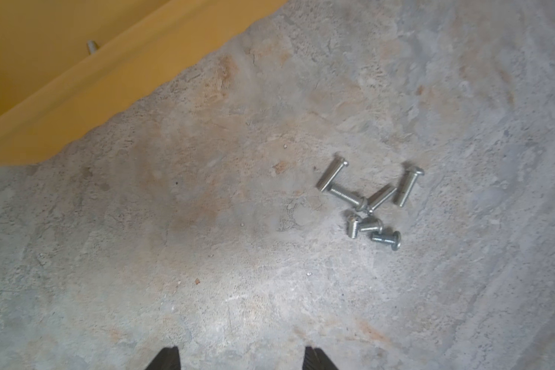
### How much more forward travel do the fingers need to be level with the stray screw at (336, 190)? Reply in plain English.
0.078 meters forward.

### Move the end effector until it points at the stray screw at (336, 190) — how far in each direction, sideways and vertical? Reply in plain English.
About 0.056 meters right and 0.032 meters up.

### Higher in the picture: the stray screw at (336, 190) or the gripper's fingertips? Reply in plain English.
The stray screw at (336, 190) is higher in the picture.

